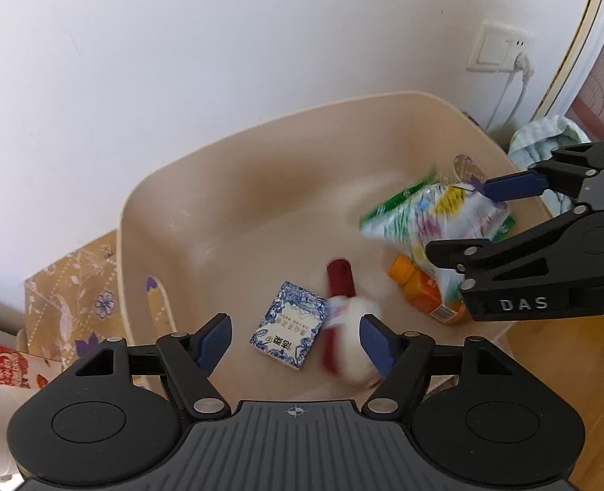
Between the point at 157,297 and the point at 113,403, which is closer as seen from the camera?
the point at 113,403

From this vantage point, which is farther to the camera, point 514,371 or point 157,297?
point 157,297

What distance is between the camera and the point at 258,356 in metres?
0.223

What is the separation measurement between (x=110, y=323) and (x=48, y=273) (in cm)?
14.6

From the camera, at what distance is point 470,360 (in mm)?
73

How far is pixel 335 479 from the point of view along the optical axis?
3.9 centimetres

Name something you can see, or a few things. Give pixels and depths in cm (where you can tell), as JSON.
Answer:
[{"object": "wooden table", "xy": [566, 370]}, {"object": "orange bottle", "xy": [426, 293]}, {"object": "plug", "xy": [523, 63]}, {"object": "beige plastic tub", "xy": [171, 180]}, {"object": "floral patterned box", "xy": [68, 295], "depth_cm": 25.6}, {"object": "blue-patterned packet", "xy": [289, 331], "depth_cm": 21.9}]

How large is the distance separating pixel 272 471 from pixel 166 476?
2.0 centimetres

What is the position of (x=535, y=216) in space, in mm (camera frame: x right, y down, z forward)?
(185, -25, 178)

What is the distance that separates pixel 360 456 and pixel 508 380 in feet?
0.159

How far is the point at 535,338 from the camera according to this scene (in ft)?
0.674

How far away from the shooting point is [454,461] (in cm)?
3.9

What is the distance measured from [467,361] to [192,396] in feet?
0.255

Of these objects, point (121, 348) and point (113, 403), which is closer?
point (113, 403)

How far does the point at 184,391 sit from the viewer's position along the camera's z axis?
0.064 meters

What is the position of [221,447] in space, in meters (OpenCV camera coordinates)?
(-0.016, 0.039, 0.046)

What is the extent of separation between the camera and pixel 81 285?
0.851ft

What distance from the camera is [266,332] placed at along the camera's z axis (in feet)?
0.722
